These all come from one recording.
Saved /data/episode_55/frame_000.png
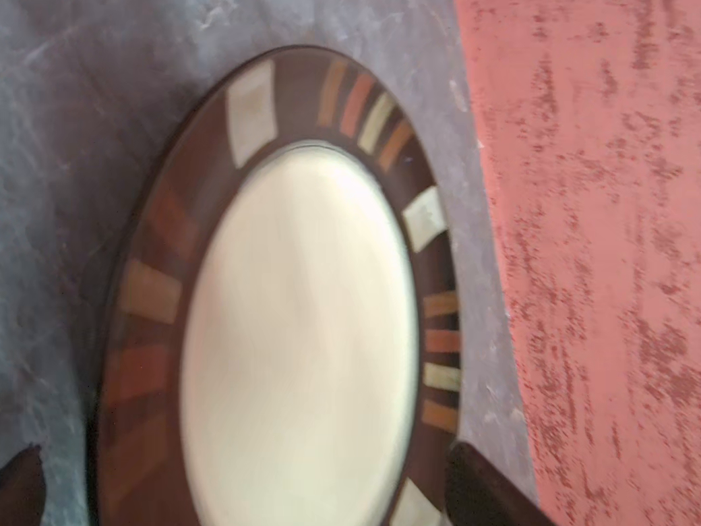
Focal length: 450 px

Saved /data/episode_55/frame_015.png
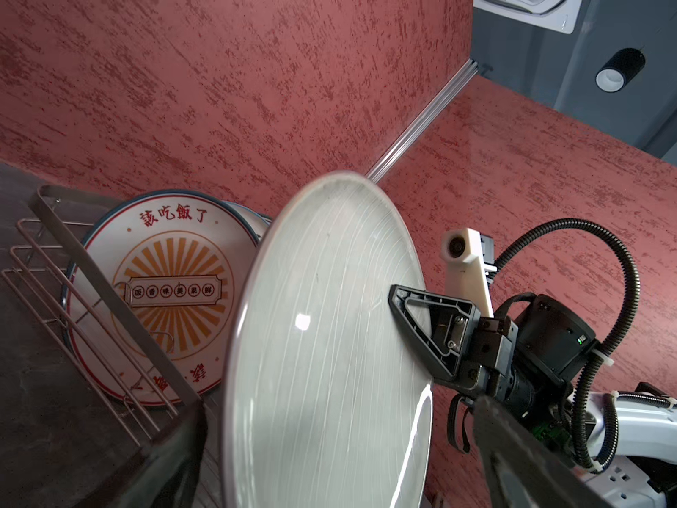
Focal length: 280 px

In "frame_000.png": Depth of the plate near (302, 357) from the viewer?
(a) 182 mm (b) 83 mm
a
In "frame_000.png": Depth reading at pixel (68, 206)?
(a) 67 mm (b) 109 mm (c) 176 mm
b
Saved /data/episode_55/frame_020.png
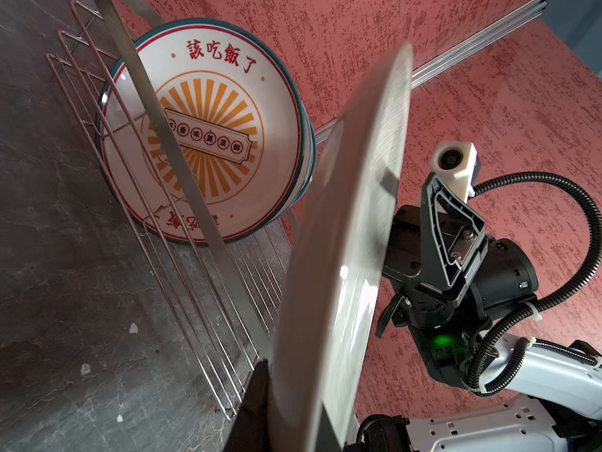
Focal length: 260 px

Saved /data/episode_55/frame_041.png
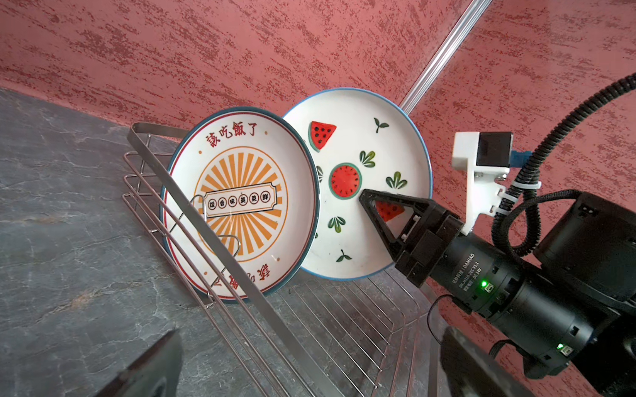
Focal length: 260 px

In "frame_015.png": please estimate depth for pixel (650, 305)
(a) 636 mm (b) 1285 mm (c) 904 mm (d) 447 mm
a
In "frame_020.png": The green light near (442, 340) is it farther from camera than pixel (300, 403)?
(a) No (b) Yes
b
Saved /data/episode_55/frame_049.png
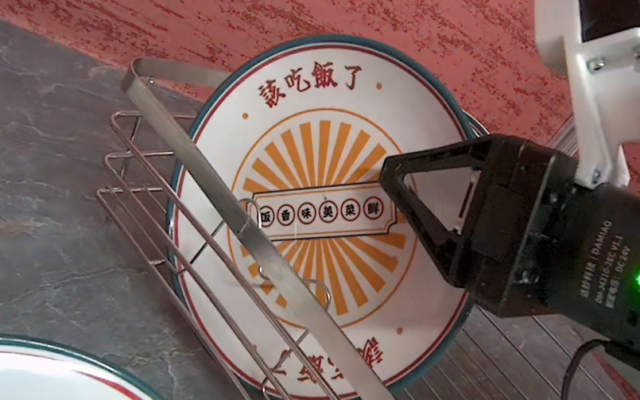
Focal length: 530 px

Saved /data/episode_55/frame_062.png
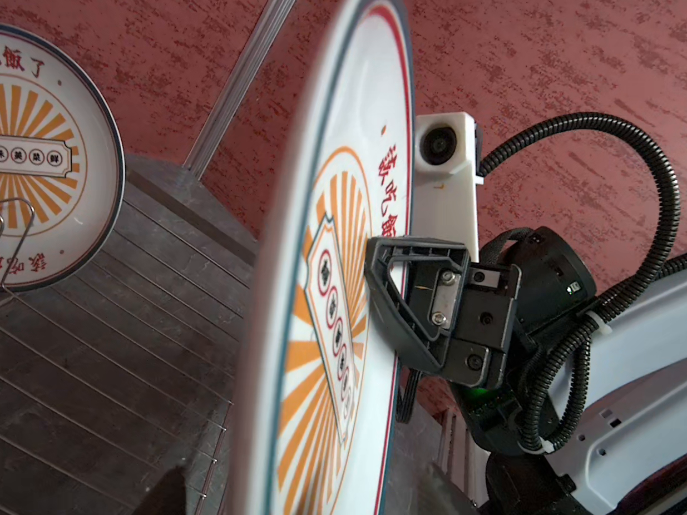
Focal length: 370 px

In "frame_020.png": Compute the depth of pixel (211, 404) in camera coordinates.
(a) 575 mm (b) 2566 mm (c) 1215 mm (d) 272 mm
d
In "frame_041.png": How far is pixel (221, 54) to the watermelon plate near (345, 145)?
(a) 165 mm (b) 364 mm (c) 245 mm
b
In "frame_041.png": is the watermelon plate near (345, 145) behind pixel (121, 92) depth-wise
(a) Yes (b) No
b
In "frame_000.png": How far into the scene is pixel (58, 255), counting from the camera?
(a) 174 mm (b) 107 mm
b
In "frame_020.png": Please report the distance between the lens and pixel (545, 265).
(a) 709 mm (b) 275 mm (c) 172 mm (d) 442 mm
a
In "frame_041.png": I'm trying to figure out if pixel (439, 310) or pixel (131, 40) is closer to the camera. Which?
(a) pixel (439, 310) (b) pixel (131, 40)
b
